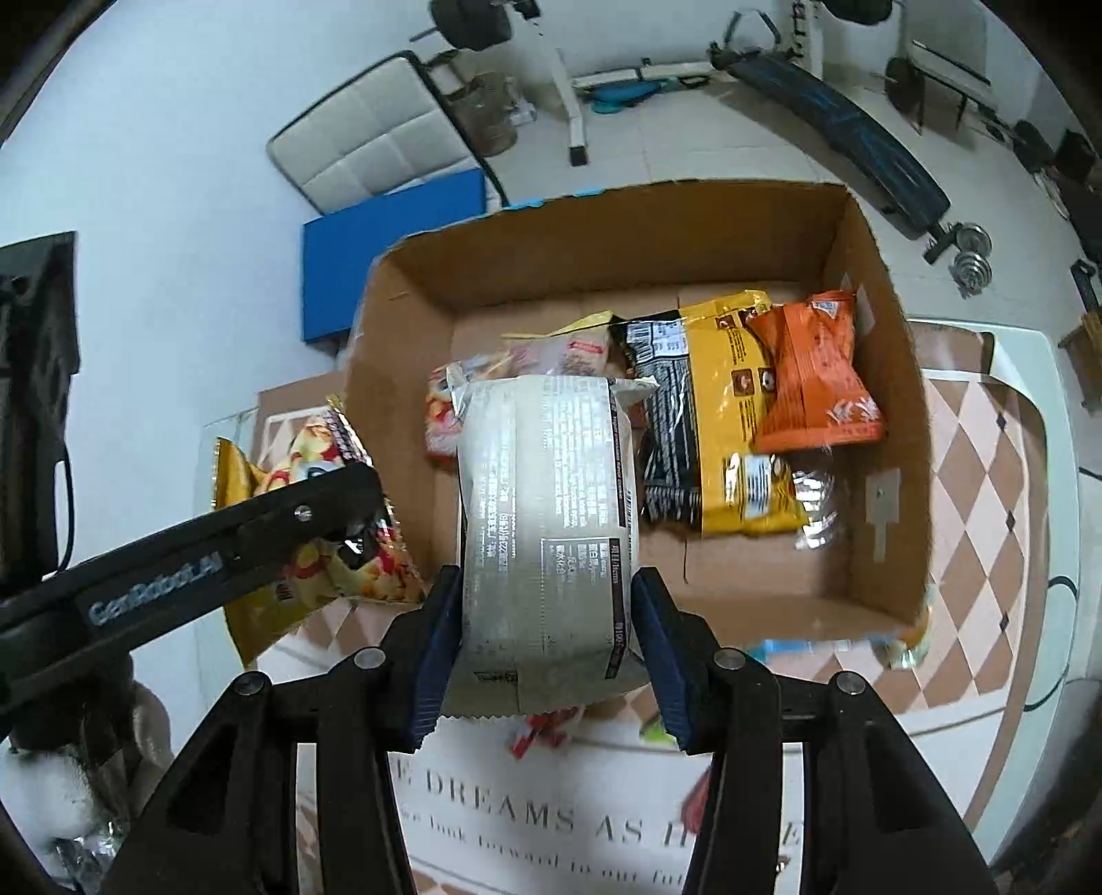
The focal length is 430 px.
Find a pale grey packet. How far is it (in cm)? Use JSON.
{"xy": [545, 531], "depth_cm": 11.6}
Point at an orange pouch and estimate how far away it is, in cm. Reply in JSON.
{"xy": [813, 386], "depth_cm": 20.8}
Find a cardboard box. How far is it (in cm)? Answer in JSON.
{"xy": [889, 386], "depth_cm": 18.4}
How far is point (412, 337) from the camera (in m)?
0.32
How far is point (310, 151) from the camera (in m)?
0.61
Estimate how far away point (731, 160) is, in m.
1.09
